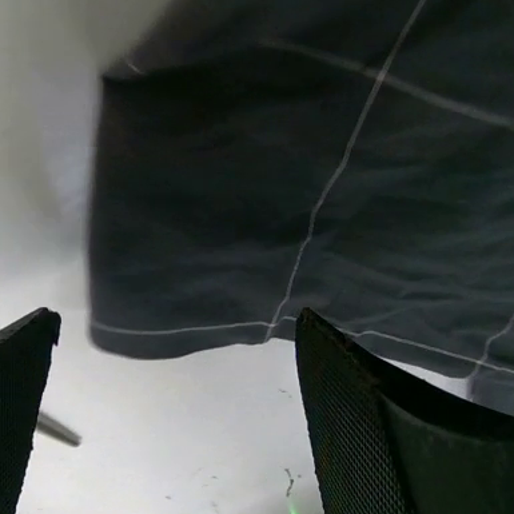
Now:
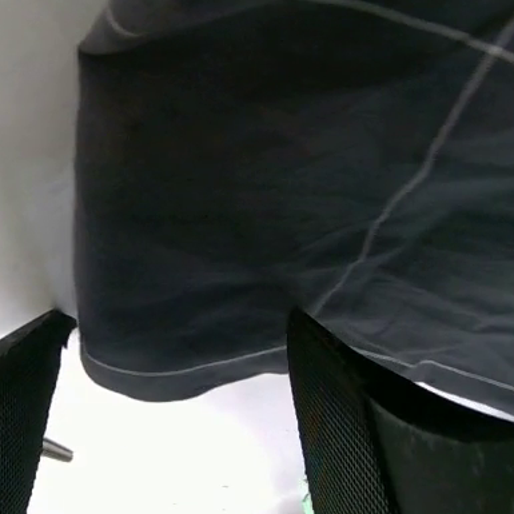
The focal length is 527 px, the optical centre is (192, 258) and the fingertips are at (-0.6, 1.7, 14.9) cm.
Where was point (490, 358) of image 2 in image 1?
[418, 324]
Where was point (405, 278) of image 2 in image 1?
[343, 255]
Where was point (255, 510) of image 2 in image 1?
[242, 508]
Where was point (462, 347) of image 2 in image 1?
[394, 315]
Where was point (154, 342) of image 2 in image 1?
[148, 304]
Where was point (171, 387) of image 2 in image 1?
[161, 346]
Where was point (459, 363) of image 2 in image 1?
[395, 331]
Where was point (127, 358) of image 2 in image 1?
[126, 318]
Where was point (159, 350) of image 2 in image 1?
[152, 311]
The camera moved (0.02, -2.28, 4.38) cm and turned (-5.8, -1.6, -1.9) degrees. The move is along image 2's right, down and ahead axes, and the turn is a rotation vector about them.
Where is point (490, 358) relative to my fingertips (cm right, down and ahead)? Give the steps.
Match in image 1: (418, 324)
Lens distortion: small
With the camera's turn undone = (418, 324) rotated by (5.8, 1.6, 1.9) degrees = (432, 279)
Disparity in y = 279 - 358 = -79 px
Pixels from centre = 279 - 258 = 21 px
Depth = (focal length * move down - pixels from centre * move ahead) / disparity = (527 * (-2.28) - 21 * 4.38) / (-79) = (-1201.56 - 91.98) / (-79) = -1293.54 / (-79) = 16.4 cm
Right of the camera = (x - centre x) * depth / focal length = (490 - 192) * 16.4 / 527 = 9.3 cm
Down from the camera = (y - centre y) * depth / focal length = (358 - 258) * 16.4 / 527 = 3.1 cm
Offset = (right, down, depth) - fingertips = (9.3, 3.1, 16.4) - (-0.6, 1.7, 14.9) = (9.9, 1.4, 1.5) cm
Between the fingers? no
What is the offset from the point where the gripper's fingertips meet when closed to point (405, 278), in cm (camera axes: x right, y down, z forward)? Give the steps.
Match in image 1: (343, 255)
Lens distortion: small
With the camera's turn undone = (343, 255) rotated by (5.8, 1.6, 1.9) degrees = (361, 207)
Disparity in y = 207 - 278 = -71 px
Pixels from centre = 207 - 258 = -51 px
Depth = (focal length * move down - pixels from centre * move ahead) / disparity = (527 * (-2.28) - (-51) * 4.38) / (-71) = (-1201.56 - (-223.38)) / (-71) = -978.18 / (-71) = 13.8 cm
Right of the camera = (x - centre x) * depth / focal length = (405 - 192) * 13.8 / 527 = 5.6 cm
Down from the camera = (y - centre y) * depth / focal length = (278 - 258) * 13.8 / 527 = 0.5 cm
Offset = (right, down, depth) - fingertips = (5.6, 0.5, 13.8) - (-0.6, 1.7, 14.9) = (6.2, -1.2, -1.1) cm
Between the fingers? no
